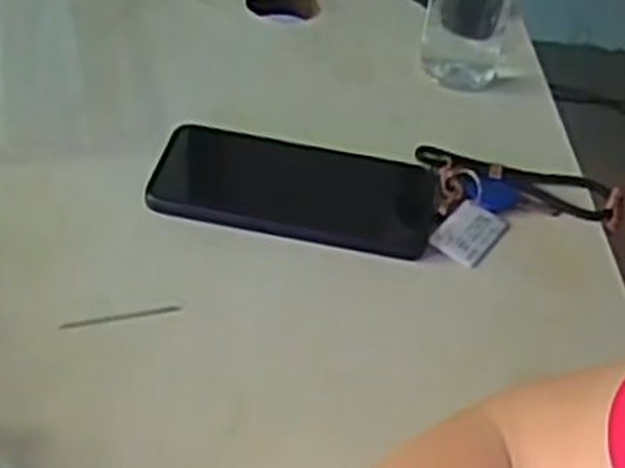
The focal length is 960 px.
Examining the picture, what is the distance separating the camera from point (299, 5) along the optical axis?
2.523 feet

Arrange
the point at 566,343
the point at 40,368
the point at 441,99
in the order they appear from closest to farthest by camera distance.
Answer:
the point at 40,368, the point at 566,343, the point at 441,99

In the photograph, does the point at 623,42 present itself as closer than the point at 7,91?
No

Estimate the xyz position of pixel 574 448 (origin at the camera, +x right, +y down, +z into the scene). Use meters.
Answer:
(0.092, 0.076, 0.338)

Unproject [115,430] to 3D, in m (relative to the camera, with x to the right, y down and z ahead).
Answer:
(-0.091, 0.091, 0.443)

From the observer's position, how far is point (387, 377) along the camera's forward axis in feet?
1.65

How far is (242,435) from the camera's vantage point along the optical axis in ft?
1.52

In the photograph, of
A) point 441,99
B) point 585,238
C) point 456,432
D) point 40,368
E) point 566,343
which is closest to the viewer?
point 456,432

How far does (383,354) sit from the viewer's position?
0.51m

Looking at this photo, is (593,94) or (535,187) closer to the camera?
(535,187)

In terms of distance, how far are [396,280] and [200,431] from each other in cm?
14.6

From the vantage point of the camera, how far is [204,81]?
0.73m

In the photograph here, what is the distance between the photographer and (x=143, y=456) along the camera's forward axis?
43.6cm

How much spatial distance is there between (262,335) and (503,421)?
168 mm

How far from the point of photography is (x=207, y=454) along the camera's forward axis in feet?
1.47

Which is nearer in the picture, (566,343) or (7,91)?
(566,343)

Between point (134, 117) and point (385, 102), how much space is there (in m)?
0.19

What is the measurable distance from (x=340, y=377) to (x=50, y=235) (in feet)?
0.57

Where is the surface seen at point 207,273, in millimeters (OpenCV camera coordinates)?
(-58, 22, 530)

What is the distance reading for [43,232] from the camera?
52.0cm

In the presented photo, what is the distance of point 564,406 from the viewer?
35.8cm

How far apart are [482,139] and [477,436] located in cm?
44.3

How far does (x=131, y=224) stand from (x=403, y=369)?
17.4 centimetres
